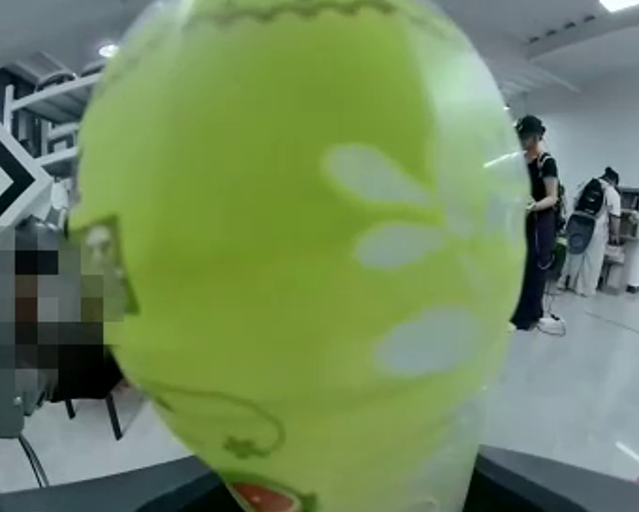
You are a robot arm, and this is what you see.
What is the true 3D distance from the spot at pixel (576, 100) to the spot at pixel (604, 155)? about 0.89 meters
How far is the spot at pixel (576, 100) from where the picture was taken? about 2.77 meters
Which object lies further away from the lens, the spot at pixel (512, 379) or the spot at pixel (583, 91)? the spot at pixel (583, 91)
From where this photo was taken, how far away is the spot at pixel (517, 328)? about 1.82 meters
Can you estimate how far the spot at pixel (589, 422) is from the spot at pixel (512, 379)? about 0.48 meters
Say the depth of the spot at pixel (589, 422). about 0.79 meters
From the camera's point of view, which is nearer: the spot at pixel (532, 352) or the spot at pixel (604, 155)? the spot at pixel (532, 352)
